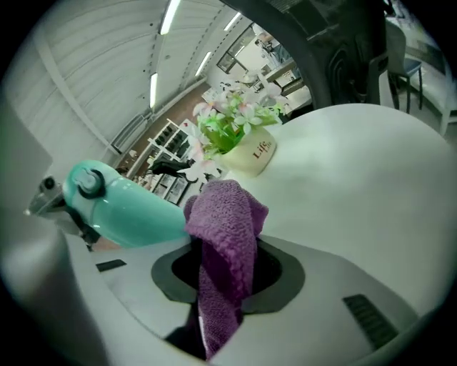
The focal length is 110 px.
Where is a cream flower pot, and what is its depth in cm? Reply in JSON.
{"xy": [251, 155], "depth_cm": 19.6}
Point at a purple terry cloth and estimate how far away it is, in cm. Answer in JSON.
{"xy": [224, 221], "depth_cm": 7.2}
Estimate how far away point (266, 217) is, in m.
0.151
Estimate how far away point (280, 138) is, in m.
0.224
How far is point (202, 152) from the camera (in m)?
0.195
